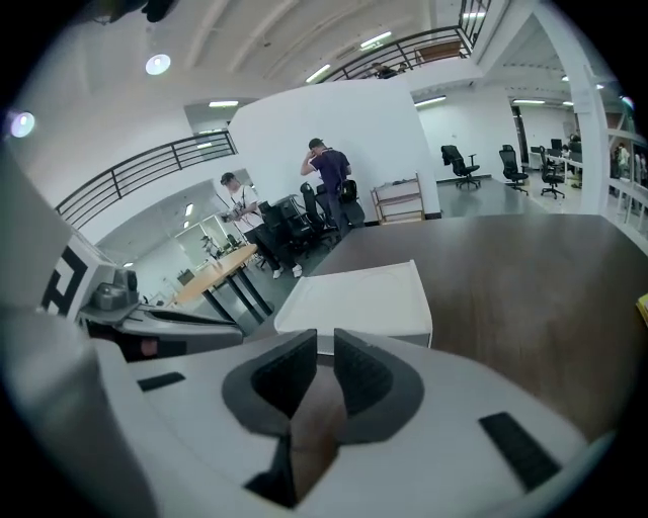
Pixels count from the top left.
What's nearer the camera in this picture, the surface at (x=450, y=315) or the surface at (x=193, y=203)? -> Looking at the surface at (x=450, y=315) and the surface at (x=193, y=203), what sits nearer the lens is the surface at (x=450, y=315).
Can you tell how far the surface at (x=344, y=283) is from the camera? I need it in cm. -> The surface at (x=344, y=283) has a depth from the camera of 29.2 cm.
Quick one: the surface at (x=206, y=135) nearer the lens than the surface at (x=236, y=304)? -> No
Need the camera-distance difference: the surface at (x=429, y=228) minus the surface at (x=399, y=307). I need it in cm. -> The distance from the camera to the surface at (x=429, y=228) exceeds that to the surface at (x=399, y=307) by 29.1 cm.
